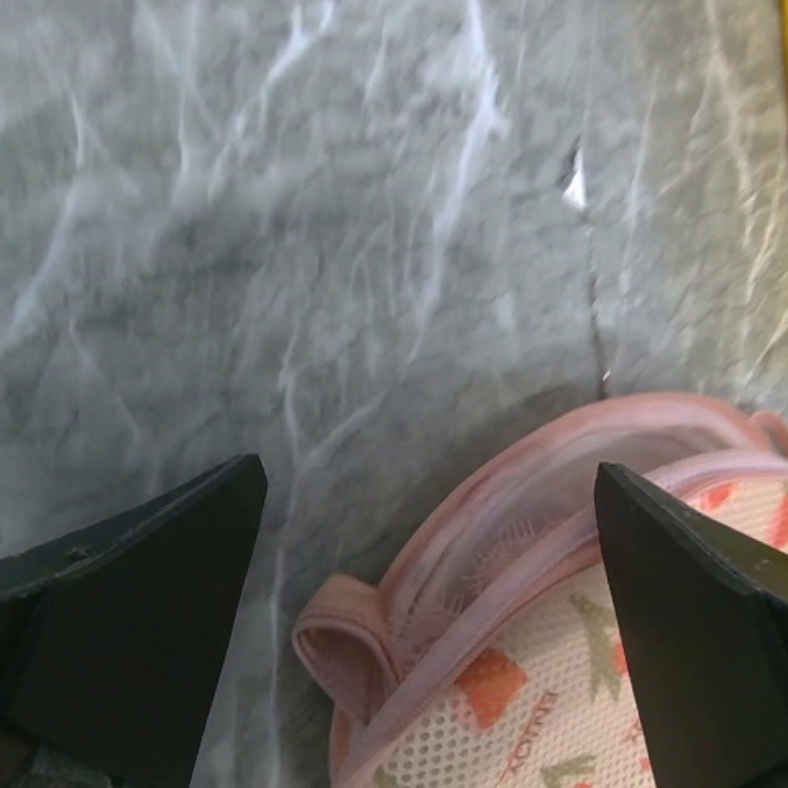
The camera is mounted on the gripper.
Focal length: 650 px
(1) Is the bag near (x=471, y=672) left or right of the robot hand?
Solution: right
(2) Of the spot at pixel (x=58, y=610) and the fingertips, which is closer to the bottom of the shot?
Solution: the spot at pixel (x=58, y=610)
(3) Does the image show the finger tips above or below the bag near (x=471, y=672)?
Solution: above
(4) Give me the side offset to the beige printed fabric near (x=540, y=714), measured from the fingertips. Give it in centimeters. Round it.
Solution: right: 3
